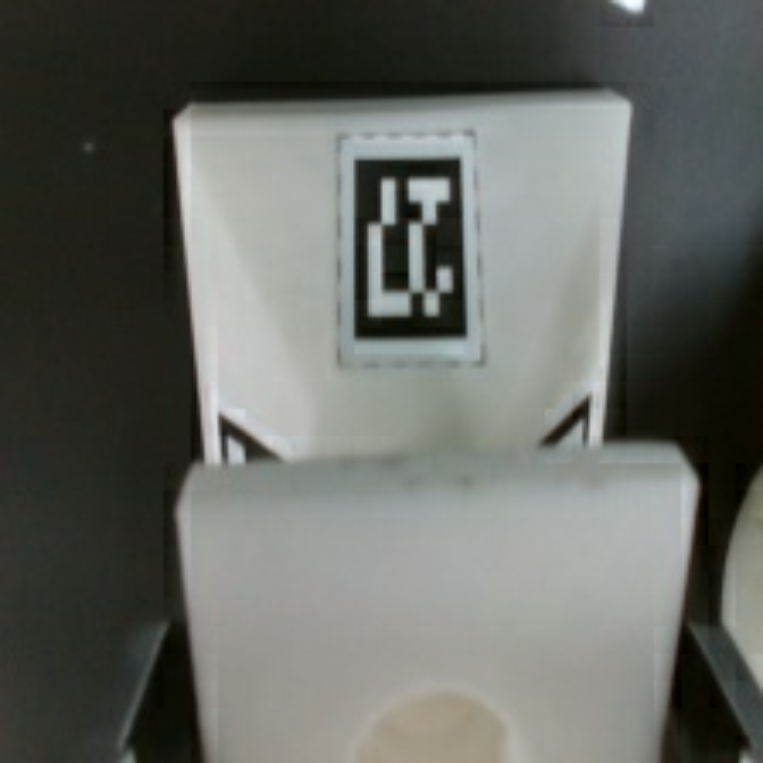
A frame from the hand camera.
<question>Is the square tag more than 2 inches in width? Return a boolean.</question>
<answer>False</answer>
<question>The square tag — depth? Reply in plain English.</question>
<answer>The camera sees the square tag at a depth of 3.8 inches.</answer>
